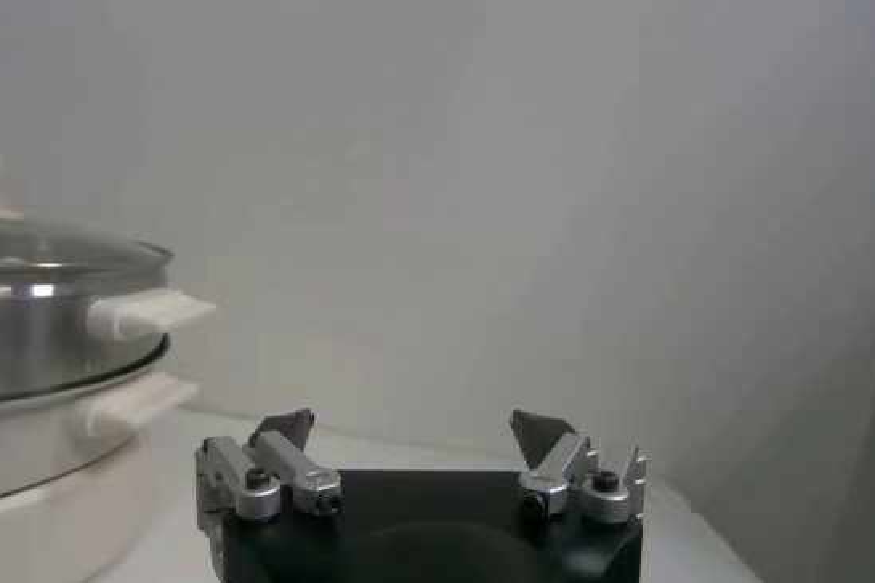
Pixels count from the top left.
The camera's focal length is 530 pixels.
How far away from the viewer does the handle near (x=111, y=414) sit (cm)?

Somewhere near 30.8 centimeters.

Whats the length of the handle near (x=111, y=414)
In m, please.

Roughly 0.084 meters at its longest.

